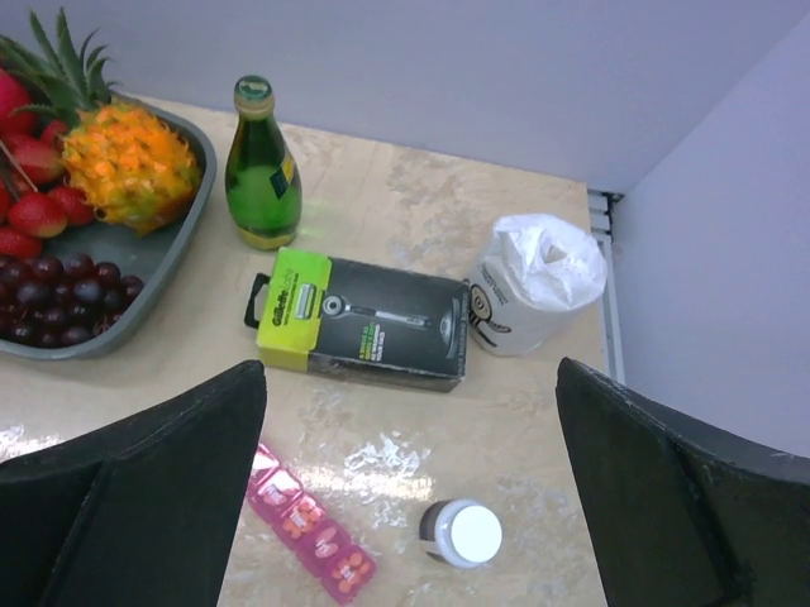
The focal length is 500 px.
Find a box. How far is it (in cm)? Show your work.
Location: (358, 321)
Edges: (265, 304), (466, 338)
Size in the image = √((466 - 265)² + (338 - 304)²) = 204 px
Real size ≈ 18.1 cm
Distance from the camera = focal length · real size / size in the image = 500 · 18.1 / 204 = 44.4 cm
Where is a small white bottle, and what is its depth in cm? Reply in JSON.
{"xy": [460, 530], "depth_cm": 35.9}
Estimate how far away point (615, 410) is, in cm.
10.8
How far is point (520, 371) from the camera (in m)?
0.514
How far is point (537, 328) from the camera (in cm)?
45.0
